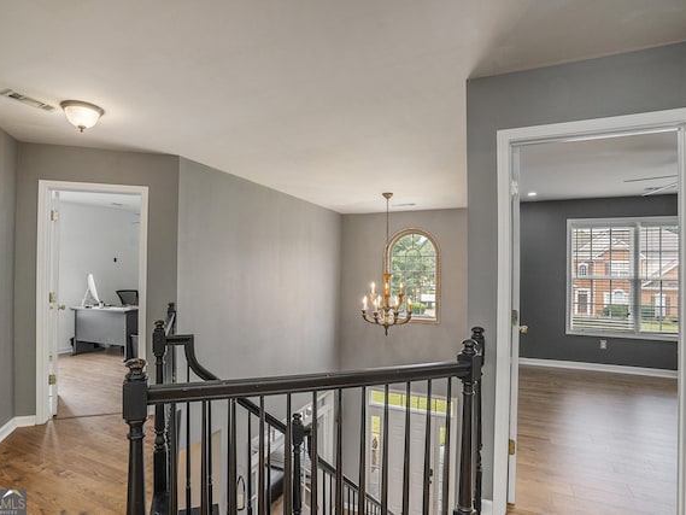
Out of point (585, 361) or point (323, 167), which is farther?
point (585, 361)

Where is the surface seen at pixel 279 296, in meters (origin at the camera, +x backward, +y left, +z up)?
(-5.84, 0.91, -0.55)

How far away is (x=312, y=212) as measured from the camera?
6.84 metres

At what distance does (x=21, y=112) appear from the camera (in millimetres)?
2880

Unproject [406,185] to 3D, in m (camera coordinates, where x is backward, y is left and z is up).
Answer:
(-5.31, -0.82, 0.93)

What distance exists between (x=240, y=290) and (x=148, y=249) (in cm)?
132

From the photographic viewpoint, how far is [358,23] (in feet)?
6.06

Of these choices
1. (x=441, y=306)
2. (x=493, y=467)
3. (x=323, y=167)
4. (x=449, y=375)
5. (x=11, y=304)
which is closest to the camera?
(x=449, y=375)

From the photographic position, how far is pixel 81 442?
3.22 metres

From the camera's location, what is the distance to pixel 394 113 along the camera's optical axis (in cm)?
292

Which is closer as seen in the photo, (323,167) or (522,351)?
(323,167)

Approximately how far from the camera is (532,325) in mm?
6434

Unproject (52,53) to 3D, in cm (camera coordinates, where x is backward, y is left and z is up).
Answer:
(-209, 150, 105)

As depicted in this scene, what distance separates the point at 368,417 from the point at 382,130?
240 inches

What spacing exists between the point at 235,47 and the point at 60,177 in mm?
2561

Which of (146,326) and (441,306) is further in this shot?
(441,306)

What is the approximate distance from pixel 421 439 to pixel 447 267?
300 centimetres

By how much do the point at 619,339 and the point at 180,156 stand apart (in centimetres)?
626

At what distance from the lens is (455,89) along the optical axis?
2.52 metres

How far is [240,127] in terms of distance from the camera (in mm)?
3213

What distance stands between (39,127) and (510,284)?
361cm

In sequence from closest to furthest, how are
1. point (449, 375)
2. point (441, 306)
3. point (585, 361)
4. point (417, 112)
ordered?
point (449, 375)
point (417, 112)
point (585, 361)
point (441, 306)

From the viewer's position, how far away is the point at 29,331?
355 centimetres
